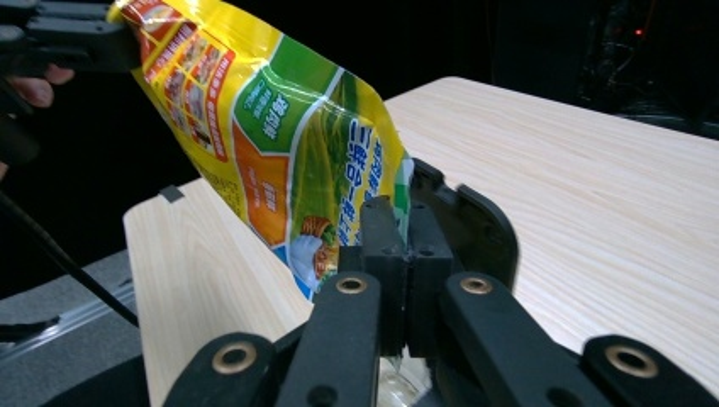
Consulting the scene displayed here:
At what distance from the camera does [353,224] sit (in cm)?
14.1

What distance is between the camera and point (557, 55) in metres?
1.44

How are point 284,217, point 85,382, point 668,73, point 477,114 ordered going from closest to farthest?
point 284,217
point 85,382
point 477,114
point 668,73

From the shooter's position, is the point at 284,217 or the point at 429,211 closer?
the point at 429,211

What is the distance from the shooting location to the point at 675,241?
11.82 inches

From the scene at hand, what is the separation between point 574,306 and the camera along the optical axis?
0.27m

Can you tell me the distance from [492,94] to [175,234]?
0.51 metres

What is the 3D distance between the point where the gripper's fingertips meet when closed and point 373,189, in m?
0.02

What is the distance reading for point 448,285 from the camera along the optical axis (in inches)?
2.78

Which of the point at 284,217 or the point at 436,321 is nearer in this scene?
the point at 436,321

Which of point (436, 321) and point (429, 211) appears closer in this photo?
point (436, 321)

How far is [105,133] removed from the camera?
1092mm

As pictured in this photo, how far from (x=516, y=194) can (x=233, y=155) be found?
0.31 metres

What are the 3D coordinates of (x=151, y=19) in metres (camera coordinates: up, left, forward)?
(0.085, 0.095, 0.169)

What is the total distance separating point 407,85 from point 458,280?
63.32 inches

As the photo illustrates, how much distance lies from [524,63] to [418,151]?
1.31 m

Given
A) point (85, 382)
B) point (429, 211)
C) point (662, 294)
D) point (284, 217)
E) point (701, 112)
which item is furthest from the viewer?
point (701, 112)

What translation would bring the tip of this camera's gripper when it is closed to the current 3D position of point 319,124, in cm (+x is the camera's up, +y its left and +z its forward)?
(3.2, 2.2, 0.9)

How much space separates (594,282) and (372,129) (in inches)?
10.19

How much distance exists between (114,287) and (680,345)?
1.49m

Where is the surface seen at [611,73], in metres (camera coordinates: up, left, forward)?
(0.581, -1.135, 1.644)

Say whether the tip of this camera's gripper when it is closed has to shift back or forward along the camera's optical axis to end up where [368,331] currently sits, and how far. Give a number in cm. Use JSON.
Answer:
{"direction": "back", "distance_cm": 5.4}

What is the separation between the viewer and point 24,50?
17.5cm

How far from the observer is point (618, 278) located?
281mm

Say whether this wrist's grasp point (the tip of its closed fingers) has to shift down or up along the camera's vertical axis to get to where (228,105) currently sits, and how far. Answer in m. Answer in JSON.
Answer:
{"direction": "up", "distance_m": 0.046}

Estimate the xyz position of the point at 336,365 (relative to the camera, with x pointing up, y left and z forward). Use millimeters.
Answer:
(-23, 3, 52)

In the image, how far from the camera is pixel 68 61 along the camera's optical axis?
6.95 inches
